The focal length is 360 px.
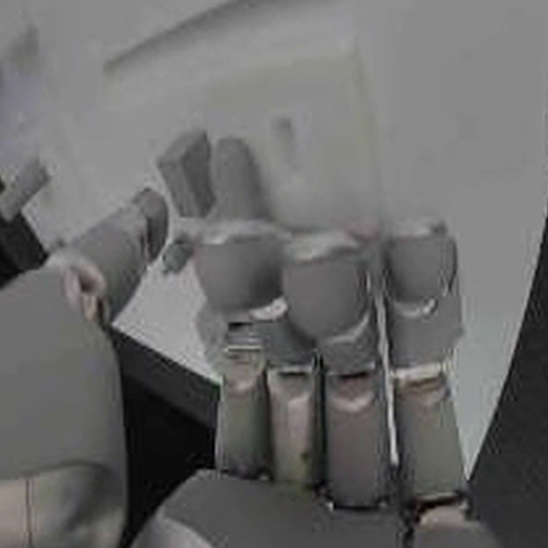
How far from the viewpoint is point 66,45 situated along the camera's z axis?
0.445 feet

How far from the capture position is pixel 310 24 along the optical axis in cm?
9.1

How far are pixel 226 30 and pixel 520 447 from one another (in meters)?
0.202

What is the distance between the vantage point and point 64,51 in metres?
0.139

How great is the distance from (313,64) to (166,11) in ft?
0.162

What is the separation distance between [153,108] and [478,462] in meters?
0.224

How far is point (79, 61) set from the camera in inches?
5.48

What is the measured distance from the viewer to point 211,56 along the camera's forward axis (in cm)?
11.1

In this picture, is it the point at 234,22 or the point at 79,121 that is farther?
the point at 79,121

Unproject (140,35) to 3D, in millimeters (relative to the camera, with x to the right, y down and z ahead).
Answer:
(-45, -67, 108)

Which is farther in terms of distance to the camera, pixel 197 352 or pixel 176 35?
pixel 197 352

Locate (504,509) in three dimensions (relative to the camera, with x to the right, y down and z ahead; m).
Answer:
(0.158, 0.123, 0.196)

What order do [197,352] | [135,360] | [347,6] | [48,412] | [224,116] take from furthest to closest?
[135,360] → [197,352] → [224,116] → [347,6] → [48,412]

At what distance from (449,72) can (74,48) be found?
0.152 metres

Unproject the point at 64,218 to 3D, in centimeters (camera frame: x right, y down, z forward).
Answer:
(-15.3, -3.3, 23.1)

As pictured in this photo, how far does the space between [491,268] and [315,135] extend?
0.068m

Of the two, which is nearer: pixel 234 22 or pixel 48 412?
pixel 48 412

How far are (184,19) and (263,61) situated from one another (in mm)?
27

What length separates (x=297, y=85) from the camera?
0.097 metres

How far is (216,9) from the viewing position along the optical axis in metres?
0.099

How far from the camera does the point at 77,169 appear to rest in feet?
0.626

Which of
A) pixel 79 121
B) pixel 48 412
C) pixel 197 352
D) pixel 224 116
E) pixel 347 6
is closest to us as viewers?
pixel 48 412

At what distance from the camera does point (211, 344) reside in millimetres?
211
